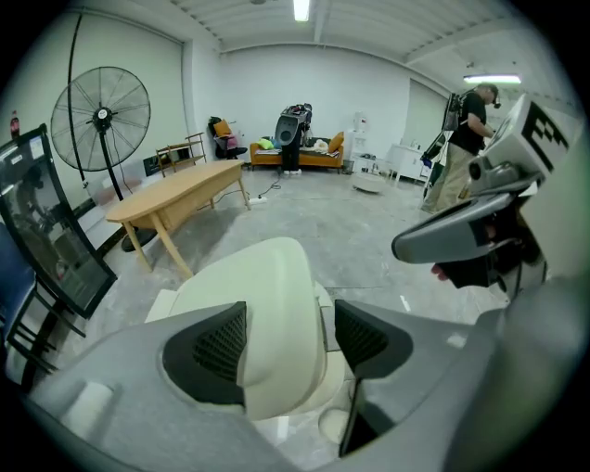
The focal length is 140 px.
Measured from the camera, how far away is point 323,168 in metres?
2.865

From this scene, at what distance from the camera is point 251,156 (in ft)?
7.618

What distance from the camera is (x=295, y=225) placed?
1083mm

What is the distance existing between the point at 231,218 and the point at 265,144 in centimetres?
207.5

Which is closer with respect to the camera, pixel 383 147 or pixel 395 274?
pixel 395 274

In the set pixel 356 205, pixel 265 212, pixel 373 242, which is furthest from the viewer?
pixel 356 205

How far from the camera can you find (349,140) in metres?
2.604

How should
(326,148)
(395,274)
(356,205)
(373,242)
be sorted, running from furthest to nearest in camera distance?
(326,148) > (356,205) > (373,242) > (395,274)

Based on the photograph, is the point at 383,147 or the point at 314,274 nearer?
the point at 314,274

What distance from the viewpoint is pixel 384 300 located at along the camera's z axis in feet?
1.960

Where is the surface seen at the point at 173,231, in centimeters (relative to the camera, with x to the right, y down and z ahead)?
(-102.8, -3.8, 97.2)

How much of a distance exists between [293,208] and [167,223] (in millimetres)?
1028

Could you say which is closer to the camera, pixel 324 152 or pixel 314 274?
pixel 314 274

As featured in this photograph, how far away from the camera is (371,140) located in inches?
101.10

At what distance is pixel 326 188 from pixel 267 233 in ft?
3.938

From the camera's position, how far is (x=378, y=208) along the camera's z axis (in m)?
1.436

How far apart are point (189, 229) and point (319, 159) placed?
2.304 meters

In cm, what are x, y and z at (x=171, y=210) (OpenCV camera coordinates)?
(-48.6, -9.8, 43.9)

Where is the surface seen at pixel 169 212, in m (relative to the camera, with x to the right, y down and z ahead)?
(-0.489, -0.090, 0.433)

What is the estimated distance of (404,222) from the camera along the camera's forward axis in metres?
1.224

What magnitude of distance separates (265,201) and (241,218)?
0.372m

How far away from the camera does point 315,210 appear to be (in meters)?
1.313

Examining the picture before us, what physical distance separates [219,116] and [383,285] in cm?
368.8
